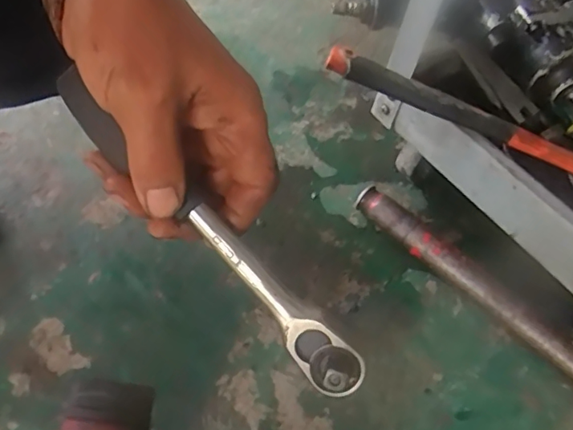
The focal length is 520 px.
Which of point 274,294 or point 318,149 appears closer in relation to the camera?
point 274,294

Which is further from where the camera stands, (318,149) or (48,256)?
(318,149)

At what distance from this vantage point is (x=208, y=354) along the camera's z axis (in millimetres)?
482

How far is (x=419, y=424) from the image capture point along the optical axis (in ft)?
1.48

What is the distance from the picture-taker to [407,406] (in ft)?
1.50

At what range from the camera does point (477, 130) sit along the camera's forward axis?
18.43 inches

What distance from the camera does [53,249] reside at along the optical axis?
0.53 m

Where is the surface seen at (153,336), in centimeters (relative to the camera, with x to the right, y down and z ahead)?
(-12.3, 11.3, 48.4)

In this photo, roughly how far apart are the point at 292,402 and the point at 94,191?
30.8 cm

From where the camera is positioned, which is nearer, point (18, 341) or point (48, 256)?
point (18, 341)

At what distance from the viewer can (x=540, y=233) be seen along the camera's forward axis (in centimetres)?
44.5

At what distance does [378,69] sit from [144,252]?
289 millimetres

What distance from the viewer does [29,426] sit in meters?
0.44

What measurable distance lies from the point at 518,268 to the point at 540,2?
0.875ft

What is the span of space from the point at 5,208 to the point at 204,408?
30.3 centimetres

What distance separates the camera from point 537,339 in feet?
1.61

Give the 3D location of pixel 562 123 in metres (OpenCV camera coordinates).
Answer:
(0.266, -0.089, 0.504)

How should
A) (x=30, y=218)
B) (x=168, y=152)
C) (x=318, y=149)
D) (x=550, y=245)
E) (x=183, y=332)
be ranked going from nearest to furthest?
(x=168, y=152)
(x=550, y=245)
(x=183, y=332)
(x=30, y=218)
(x=318, y=149)

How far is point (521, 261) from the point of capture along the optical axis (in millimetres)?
560

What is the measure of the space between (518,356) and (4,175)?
0.57 m

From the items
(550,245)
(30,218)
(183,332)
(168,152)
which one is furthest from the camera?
(30,218)

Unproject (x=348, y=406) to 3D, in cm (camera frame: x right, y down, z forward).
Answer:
(5.5, 16.8, 45.8)

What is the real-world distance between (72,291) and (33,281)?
0.04 meters
